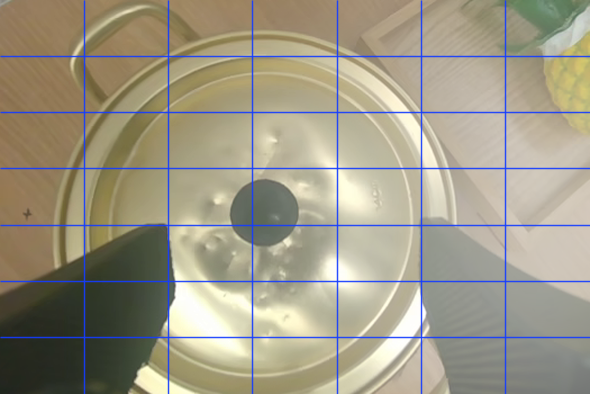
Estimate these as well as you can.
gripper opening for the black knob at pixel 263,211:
3 centimeters
